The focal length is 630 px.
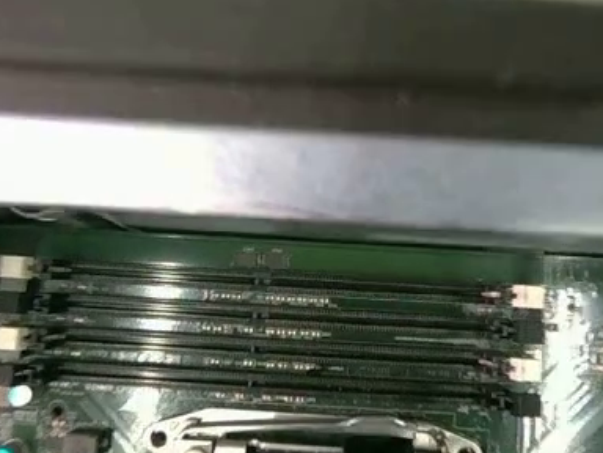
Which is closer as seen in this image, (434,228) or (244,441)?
(434,228)

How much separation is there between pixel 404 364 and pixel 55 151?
0.157 meters

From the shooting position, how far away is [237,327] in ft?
0.631

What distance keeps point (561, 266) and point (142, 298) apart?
131mm

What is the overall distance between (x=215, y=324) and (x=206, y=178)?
15.0 cm

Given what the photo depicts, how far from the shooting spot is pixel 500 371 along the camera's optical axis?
0.180 meters

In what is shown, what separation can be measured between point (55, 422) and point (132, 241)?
0.195 ft

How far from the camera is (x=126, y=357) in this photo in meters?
0.193

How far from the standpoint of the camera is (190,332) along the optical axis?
7.59 inches

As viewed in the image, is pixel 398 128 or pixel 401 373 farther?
pixel 401 373

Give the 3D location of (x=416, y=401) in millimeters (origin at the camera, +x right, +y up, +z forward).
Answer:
(35, -53, 188)

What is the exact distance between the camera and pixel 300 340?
0.627 ft

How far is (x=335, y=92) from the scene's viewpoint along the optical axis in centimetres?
4.7

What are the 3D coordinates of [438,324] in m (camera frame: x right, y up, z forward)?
(0.042, -0.030, 0.189)

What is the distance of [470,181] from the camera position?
0.046 meters

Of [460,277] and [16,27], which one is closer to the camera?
[16,27]

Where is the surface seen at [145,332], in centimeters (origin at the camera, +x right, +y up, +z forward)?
(-4.8, -3.2, 19.3)

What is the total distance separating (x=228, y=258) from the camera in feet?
0.638

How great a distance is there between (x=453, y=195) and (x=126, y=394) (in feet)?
0.555

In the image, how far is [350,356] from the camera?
19.0 cm
